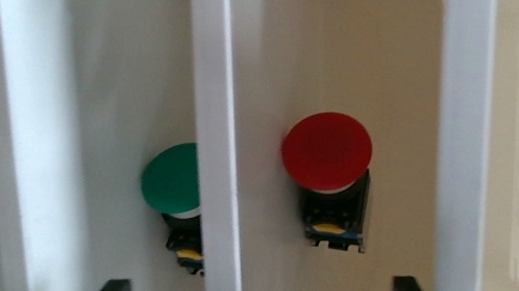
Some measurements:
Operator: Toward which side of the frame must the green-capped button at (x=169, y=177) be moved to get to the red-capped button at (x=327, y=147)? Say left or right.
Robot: right
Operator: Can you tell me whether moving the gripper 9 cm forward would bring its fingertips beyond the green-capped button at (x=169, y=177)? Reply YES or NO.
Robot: YES
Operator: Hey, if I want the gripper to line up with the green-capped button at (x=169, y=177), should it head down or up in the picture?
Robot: up
